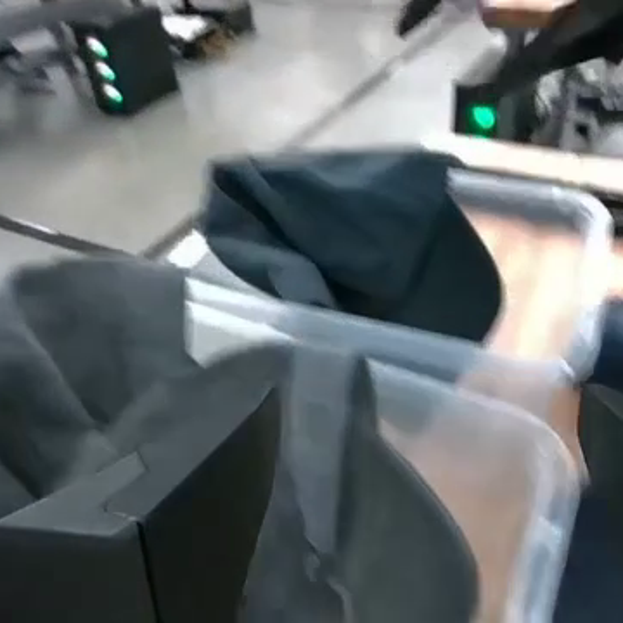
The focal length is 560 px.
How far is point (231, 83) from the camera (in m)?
3.525
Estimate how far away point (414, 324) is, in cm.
42.1
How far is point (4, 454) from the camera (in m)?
0.224
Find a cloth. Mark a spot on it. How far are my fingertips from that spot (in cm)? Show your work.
Where the fingertips would meet: pixel (441, 414), depth ≈ 11.0 cm
Cloth: pixel (338, 227), depth ≈ 37.6 cm
Ahead = object depth − fingertip depth = 37.6 − 11.0 = 26.6 cm
Right of the fingertips ≈ -4.4 cm
Down from the fingertips ≈ -7.8 cm
Straight-line distance = √(ahead² + right² + down²) = √(26.6² + (-4.4)² + (-7.8)²) = 28.1 cm
